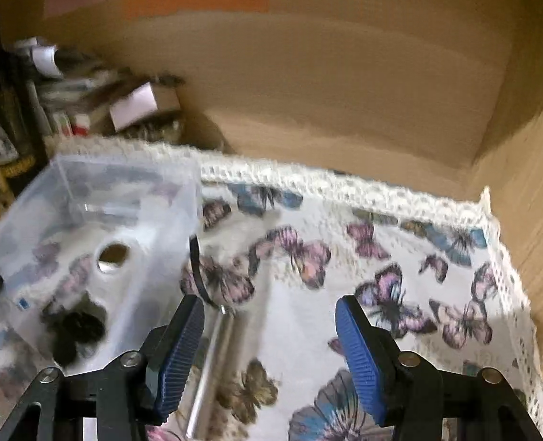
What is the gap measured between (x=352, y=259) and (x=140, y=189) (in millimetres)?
210

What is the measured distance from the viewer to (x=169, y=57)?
0.34 m

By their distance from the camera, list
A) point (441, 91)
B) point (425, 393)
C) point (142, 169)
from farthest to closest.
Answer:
point (441, 91) → point (142, 169) → point (425, 393)

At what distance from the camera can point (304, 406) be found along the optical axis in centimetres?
17.0

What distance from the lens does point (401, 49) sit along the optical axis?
0.28 metres

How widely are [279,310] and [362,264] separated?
0.09 metres

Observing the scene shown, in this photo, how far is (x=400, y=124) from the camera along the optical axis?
0.35 metres

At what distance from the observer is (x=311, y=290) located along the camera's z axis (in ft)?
0.80

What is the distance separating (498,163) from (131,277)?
0.41 m

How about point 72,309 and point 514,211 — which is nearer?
point 72,309

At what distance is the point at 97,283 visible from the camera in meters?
0.19

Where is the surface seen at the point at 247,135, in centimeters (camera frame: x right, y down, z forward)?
(-3.3, -11.9, 40.0)

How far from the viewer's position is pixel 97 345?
0.17 m

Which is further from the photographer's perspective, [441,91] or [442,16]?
[441,91]

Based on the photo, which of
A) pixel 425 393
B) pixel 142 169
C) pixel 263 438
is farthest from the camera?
pixel 142 169

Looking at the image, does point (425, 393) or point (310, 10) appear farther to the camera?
point (310, 10)

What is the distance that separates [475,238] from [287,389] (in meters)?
0.28

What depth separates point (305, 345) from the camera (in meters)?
0.21

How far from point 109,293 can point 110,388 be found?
0.15 metres

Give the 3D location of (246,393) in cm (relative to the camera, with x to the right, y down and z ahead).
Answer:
(-1.6, 11.7, 17.4)

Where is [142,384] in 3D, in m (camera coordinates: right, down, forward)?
(-0.035, 0.044, 0.066)

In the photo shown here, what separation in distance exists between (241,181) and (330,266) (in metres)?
0.14

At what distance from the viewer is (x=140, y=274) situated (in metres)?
0.16
